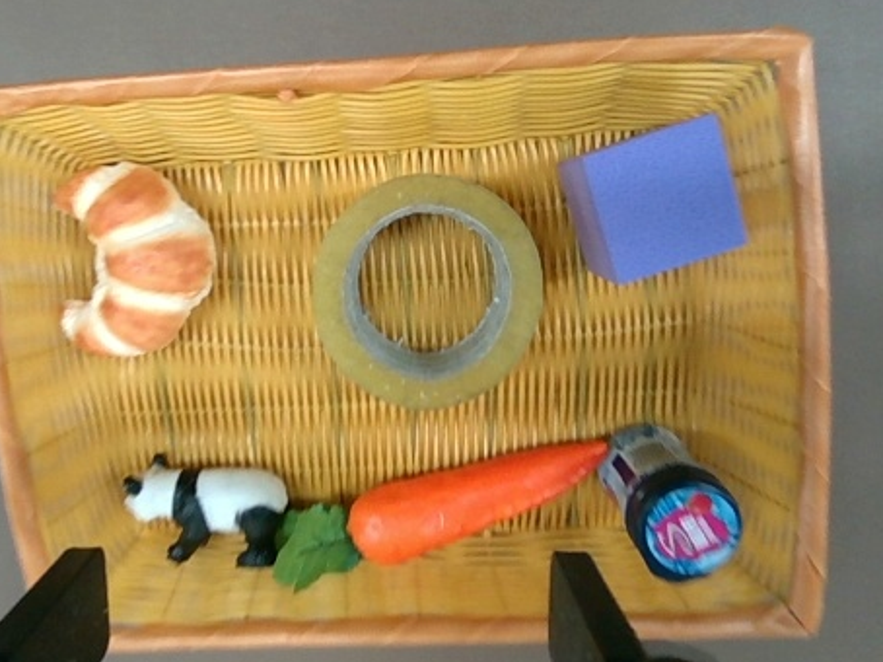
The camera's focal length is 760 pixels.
Which way should I slide the picture under the crop box to centre the basket seen at (708,349), left or right?
left
Left or right: which direction should I push the basket seen at (708,349) to close its gap with the photo's centre line?
left
